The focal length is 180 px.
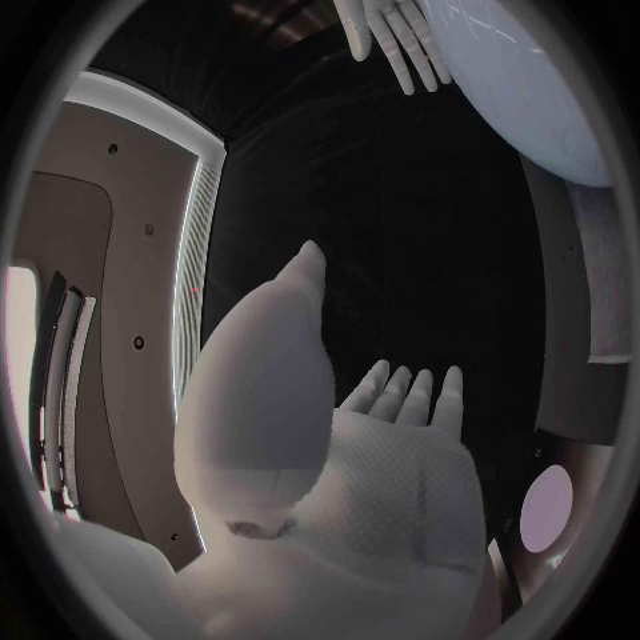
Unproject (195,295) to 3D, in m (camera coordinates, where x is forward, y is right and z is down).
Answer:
(1.111, -0.903, -0.142)

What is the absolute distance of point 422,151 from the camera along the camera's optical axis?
1.632 ft

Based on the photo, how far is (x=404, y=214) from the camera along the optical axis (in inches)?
21.29

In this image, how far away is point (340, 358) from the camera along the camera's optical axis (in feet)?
2.13

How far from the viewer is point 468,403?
42.5cm

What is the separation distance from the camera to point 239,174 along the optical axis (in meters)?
1.01

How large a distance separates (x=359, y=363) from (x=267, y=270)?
0.56 meters

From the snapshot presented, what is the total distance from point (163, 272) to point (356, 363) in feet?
4.07

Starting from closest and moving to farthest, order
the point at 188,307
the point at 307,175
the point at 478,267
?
1. the point at 478,267
2. the point at 307,175
3. the point at 188,307

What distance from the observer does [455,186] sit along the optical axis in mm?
449

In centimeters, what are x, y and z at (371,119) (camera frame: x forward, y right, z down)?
(58.8, 21.4, -69.6)

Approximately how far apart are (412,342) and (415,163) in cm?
51.2

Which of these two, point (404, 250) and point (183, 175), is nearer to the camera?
point (404, 250)

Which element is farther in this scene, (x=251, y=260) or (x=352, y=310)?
(x=251, y=260)

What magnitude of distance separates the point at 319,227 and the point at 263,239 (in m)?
0.34

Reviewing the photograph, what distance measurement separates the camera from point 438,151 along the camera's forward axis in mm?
468

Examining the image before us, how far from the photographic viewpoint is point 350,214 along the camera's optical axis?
0.64 m

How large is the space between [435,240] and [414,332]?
24.8 centimetres

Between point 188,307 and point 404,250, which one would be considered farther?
point 188,307

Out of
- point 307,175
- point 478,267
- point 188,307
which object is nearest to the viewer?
point 478,267

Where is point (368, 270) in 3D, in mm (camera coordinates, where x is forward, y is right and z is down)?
(603, 160, -138)

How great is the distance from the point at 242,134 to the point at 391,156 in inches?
46.34

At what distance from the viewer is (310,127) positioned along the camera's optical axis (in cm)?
74.4
